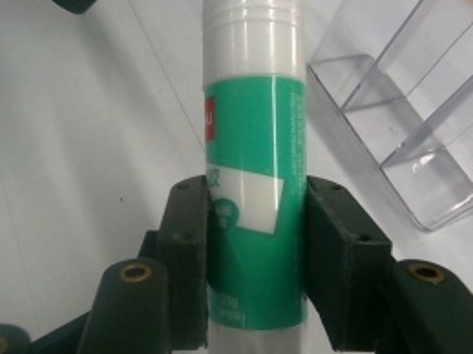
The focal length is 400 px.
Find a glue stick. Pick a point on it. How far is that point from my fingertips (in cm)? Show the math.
Where the fingertips would meet: pixel (251, 210), depth ~ 11.2 cm
Glue stick: pixel (251, 13), depth ~ 9.1 cm
Forward = object depth - fingertip depth = 9.1 - 11.2 = -2.1 cm
Right of the fingertips ~ -0.2 cm
Down from the fingertips ~ -4.7 cm
Distance = sqrt(forward**2 + right**2 + down**2) = sqrt((-2.1)**2 + (-0.2)**2 + (-4.7)**2) = 5.2 cm
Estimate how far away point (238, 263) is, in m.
0.090
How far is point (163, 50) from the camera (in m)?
0.230
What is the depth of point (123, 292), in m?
0.064
